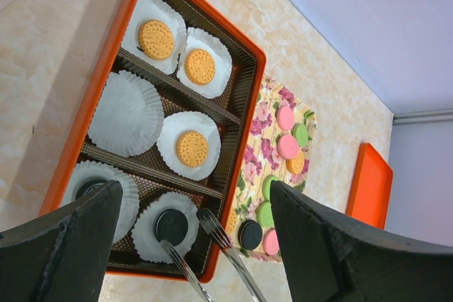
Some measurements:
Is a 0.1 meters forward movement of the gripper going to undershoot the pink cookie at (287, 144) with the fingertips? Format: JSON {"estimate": true}
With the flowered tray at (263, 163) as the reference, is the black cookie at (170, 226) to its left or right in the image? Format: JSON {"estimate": "left"}
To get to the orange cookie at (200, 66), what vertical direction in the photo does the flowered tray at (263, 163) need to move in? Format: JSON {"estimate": "up"}
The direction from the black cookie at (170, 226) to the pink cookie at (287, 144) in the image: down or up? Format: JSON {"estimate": "up"}
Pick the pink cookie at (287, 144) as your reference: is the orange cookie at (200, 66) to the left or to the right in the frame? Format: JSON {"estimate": "left"}
